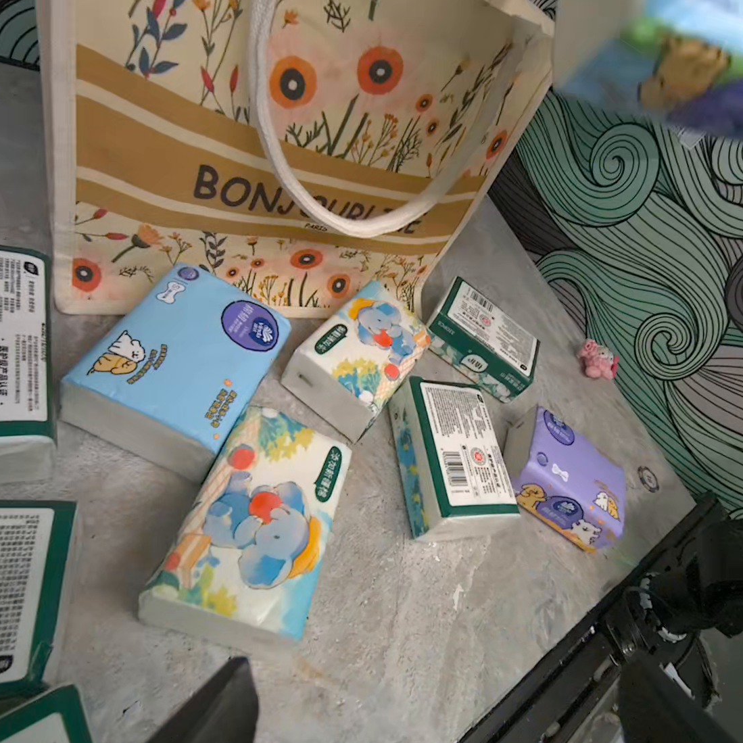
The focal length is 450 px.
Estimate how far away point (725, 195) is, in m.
0.699
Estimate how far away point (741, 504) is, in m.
0.751
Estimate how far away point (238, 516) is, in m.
0.292
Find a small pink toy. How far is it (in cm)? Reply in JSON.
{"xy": [597, 358], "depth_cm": 72.9}
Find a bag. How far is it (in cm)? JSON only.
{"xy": [218, 135], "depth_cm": 30.1}
